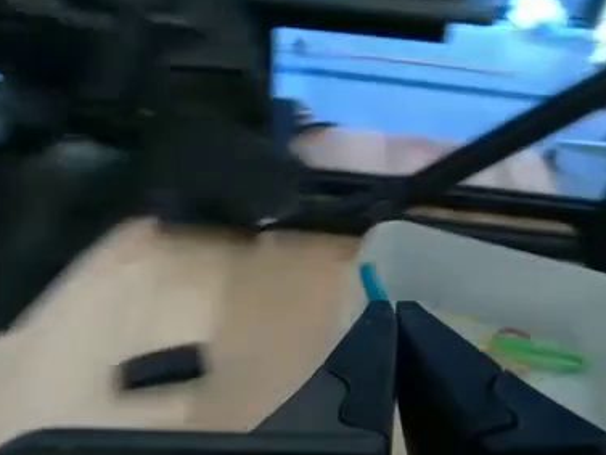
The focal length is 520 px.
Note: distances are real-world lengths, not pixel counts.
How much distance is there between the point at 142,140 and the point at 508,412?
0.175 m

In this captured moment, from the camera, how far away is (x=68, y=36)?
0.173 meters

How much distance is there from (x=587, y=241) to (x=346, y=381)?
1.540ft

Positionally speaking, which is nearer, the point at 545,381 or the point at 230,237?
the point at 545,381

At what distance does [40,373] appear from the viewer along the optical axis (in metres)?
0.365

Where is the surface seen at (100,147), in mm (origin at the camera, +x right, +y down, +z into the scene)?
(-76, -30, 200)

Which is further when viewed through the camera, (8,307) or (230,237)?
(230,237)

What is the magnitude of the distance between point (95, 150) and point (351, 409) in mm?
168

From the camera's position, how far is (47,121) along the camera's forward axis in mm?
198

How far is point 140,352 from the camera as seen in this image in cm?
38.0

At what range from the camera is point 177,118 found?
0.573 feet

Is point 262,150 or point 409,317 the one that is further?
point 262,150

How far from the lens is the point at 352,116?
2.082ft

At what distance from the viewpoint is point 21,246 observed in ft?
0.654

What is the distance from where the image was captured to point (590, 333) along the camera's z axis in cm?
37.4

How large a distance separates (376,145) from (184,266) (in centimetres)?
26.5

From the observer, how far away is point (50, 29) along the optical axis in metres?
0.165

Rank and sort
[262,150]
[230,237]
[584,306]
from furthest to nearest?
1. [230,237]
2. [584,306]
3. [262,150]

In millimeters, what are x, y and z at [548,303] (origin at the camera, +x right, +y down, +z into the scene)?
(186, 57, 382)

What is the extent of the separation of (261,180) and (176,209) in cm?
32.6

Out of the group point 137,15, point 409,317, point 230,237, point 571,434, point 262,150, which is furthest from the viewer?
point 230,237

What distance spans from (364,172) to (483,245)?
0.180 m

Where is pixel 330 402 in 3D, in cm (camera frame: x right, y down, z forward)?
(0.3, 2.2, 6.4)
